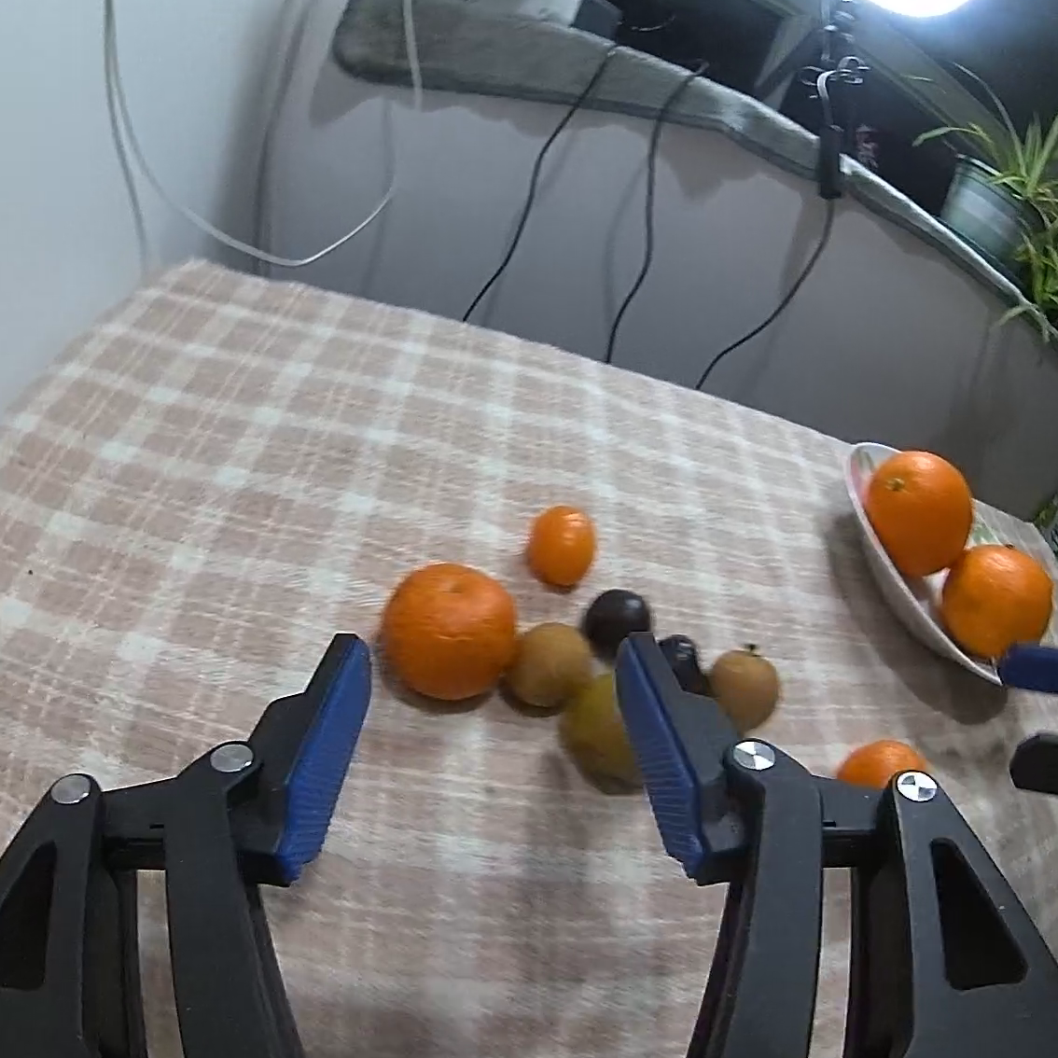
Check whether the small orange near (448,629) measures more than 70 millimeters from side to side. (yes/no)

No

Which lies at a shorter distance from the camera: the plate or the small orange near (448,629)?

The small orange

What's the as-the-crow-flies distance from the small orange near (448,629) to the big orange near (919,503)? [millimetres]

Around 236 millimeters

